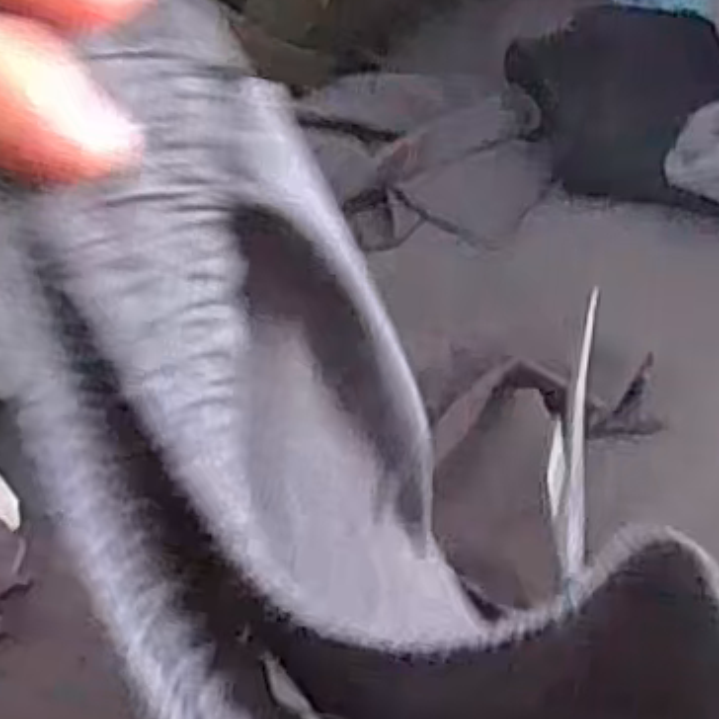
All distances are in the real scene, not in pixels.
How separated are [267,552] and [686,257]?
77.7 centimetres

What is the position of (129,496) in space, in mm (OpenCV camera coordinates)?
(-33, 19, 163)

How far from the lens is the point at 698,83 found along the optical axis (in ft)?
3.503

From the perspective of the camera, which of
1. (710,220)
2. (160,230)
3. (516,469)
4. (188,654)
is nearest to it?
(188,654)

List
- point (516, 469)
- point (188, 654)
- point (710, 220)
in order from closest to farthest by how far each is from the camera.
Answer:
point (188, 654)
point (516, 469)
point (710, 220)

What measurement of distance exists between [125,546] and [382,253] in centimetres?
86.6

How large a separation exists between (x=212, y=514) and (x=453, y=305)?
2.795 feet

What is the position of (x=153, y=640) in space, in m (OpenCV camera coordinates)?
(-0.027, 0.037, 0.154)

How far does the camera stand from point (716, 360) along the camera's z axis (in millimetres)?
943

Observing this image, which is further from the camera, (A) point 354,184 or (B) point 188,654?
(A) point 354,184

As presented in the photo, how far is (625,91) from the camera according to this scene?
1091 mm

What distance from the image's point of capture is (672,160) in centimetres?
100.8

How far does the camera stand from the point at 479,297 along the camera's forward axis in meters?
1.008

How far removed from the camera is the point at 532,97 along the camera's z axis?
1108 millimetres

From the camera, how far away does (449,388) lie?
2.827 feet

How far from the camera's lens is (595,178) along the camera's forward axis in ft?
3.667

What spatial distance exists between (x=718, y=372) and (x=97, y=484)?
844 millimetres

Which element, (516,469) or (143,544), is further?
(516,469)

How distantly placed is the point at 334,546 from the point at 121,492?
178 mm

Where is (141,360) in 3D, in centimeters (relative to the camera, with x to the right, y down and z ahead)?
(-3.2, 0.0, 16.6)

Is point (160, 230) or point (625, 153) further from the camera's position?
point (625, 153)

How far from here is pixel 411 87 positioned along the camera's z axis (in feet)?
3.681

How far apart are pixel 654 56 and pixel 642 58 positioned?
0.036ft
